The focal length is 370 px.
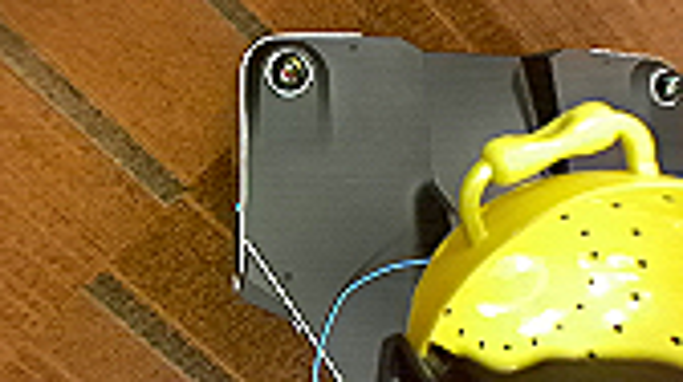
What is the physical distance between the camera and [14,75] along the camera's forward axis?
2.098ft

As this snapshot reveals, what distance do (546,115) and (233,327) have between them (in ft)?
2.09

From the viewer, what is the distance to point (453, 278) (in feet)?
0.46

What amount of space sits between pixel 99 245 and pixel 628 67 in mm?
909

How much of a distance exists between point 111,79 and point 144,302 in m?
0.41

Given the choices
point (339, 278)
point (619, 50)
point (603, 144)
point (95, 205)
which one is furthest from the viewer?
point (619, 50)

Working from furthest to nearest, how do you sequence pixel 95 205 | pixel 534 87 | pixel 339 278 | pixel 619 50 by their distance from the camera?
pixel 619 50
pixel 95 205
pixel 534 87
pixel 339 278

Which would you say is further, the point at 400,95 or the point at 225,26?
the point at 225,26

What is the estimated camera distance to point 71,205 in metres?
0.65

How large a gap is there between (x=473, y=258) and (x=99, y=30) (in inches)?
30.86

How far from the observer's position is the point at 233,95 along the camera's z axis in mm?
701

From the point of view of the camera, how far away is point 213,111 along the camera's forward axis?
69.4cm

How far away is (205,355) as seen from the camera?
68.6 centimetres

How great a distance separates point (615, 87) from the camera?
21.17 inches

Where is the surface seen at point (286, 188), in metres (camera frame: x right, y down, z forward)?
(-0.064, -0.003, 0.429)

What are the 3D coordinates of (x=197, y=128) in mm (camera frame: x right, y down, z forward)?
(-269, -118, 688)

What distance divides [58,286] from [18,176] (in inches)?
8.00

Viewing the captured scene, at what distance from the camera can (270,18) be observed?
71.9cm

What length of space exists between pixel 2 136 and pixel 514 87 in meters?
0.84

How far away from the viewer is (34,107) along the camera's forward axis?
64.4 centimetres

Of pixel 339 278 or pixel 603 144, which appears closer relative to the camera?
pixel 603 144

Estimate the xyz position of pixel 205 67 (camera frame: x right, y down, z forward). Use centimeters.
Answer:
(-25.6, -23.4, 69.4)

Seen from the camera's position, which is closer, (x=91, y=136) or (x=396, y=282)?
(x=396, y=282)
